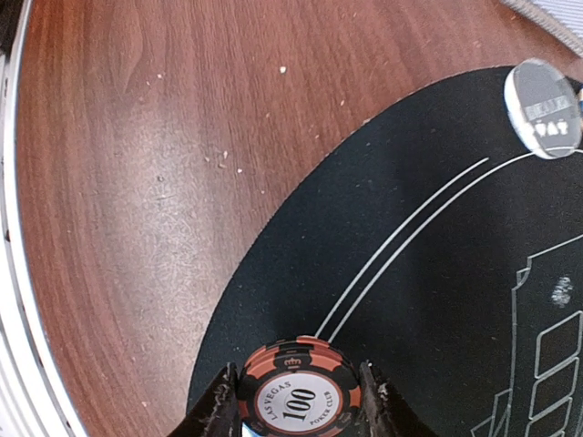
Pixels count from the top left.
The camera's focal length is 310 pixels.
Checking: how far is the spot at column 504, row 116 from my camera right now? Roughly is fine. approximately 5 inches
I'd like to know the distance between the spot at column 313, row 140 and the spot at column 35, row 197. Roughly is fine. approximately 6 inches
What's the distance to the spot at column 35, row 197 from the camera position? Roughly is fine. approximately 5 inches
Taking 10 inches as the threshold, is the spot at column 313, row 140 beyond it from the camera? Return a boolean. false
